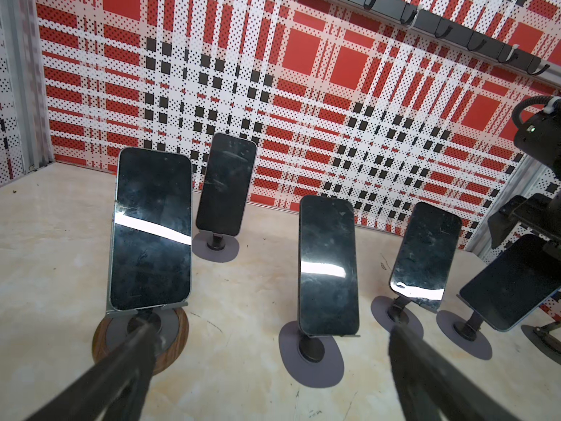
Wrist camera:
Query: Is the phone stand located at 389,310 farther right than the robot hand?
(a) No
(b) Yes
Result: (b)
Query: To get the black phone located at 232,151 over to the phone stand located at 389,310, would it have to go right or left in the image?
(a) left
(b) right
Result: (b)
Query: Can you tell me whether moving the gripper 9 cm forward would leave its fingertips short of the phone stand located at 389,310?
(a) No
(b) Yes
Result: (b)
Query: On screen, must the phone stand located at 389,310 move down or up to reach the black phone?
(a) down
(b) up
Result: (b)
